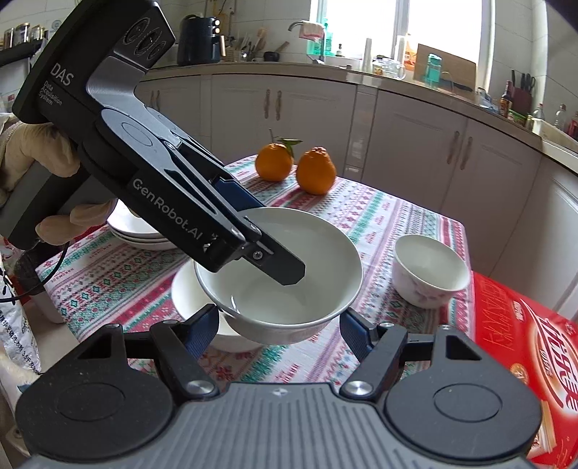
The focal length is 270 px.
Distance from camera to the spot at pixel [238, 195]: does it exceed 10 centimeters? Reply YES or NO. YES
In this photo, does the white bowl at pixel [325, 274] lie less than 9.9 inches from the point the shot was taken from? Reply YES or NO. YES
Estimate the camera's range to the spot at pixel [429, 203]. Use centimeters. It's 100.6 centimeters away.
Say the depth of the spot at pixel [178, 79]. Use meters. It's about 1.223 meters away.
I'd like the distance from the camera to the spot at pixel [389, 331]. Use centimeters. I'd estimate 9.1 centimeters.
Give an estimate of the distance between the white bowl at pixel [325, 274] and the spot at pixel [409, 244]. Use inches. Just about 8.5 inches.
